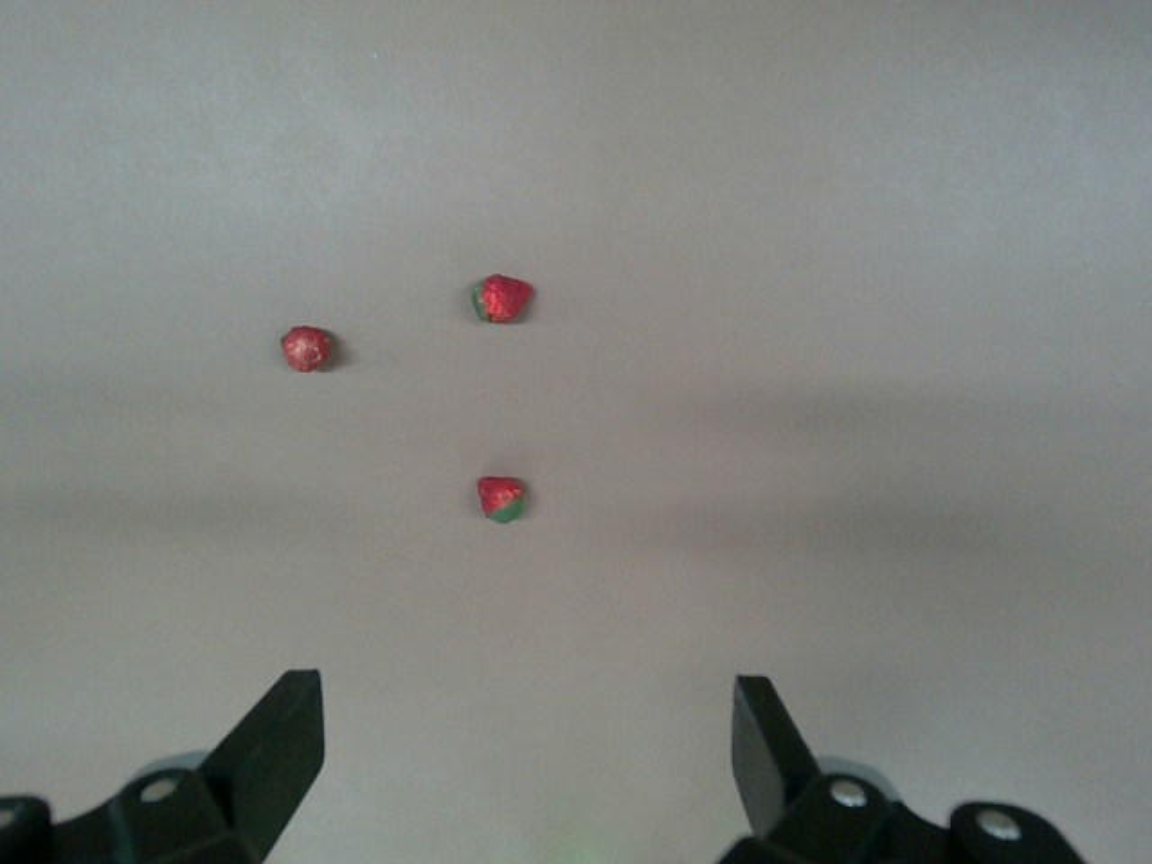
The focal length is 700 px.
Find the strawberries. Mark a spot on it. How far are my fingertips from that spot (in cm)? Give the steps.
Where the fingertips would meet: at (534, 688), depth: about 16.4 cm
Strawberries: at (308, 348), depth: about 47.7 cm
Forward = object depth - fingertip depth = 47.7 - 16.4 = 31.3 cm
Right of the fingertips: about -17.6 cm
Down from the fingertips: about -11.9 cm
Total distance = sqrt(forward^2 + right^2 + down^2) = sqrt(31.3^2 + (-17.6)^2 + (-11.9)^2) = 37.8 cm
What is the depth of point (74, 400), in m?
0.510
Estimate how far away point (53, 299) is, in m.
0.489
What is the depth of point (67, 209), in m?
0.472
